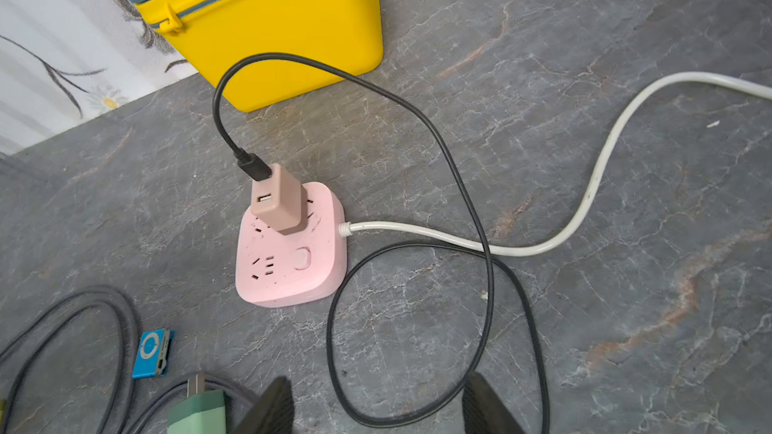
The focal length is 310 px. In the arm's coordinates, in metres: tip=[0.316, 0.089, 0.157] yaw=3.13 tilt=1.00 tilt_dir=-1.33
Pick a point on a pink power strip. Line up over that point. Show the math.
Pink power strip: pixel (291, 269)
Spot straight below the gripper: (447, 397)
Offset right in the picture: about -0.114 m
Offset up in the picture: about 0.087 m
Picture right, in the arm's axes = (cos(yaw), sin(yaw)) = (cos(3.13), sin(3.13)) = (-1.000, 0.012)
Picture up, in the arm's axes = (-sin(yaw), cos(yaw)) = (-0.012, -1.000)
Move = offset right * picture right + offset up * picture up = -0.114 * (-1.000, 0.012) + 0.087 * (-0.012, -1.000) = (0.113, -0.088) m
Target = tip + move = (0.316, 0.089) + (0.113, -0.088) = (0.429, 0.001) m
Length of the move = sqrt(0.113^2 + (-0.088)^2) = 0.143 m
Lined up to begin with (within 0.02 m)? 0.143 >= 0.02, so no
